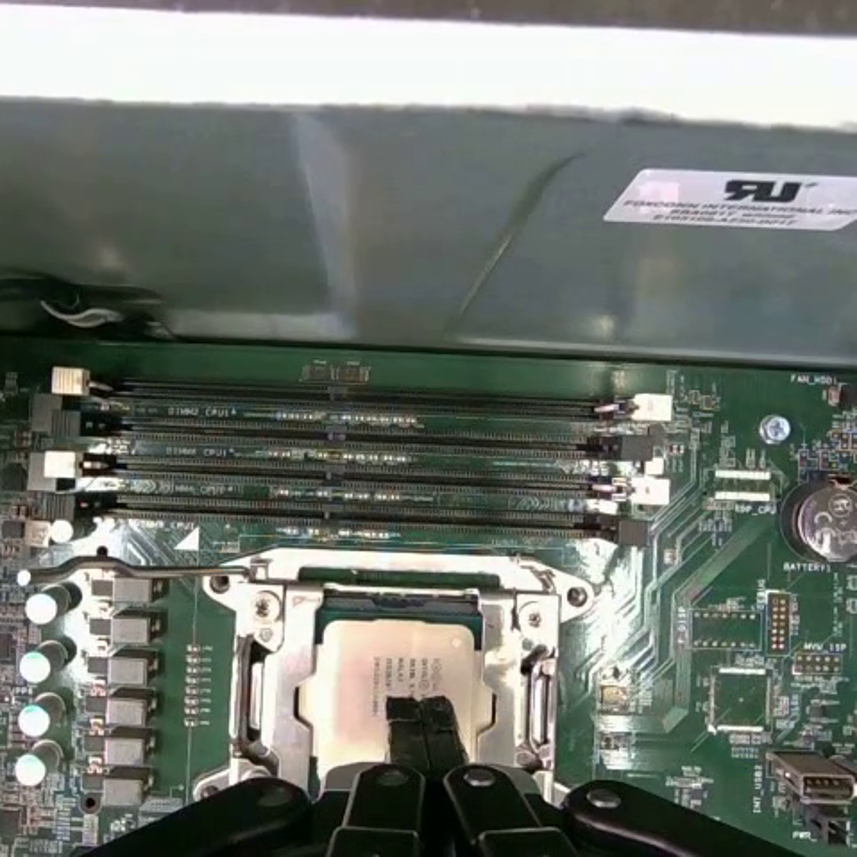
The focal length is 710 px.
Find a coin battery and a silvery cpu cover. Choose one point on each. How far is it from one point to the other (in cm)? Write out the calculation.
Coin battery: pixel (834, 523), depth ≈ 18.3 cm
Silvery cpu cover: pixel (535, 687), depth ≈ 18.1 cm
Gap across the image ≈ 8.9 cm
Depth gap = 18.3 − 18.1 = 0.2 cm
Straight-line distance = √(gap across the image² + depth gap²) = √(8.9² + 0.2²) = 8.9 cm
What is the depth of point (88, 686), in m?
0.186
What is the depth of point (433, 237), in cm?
10.5
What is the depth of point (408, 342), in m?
0.183
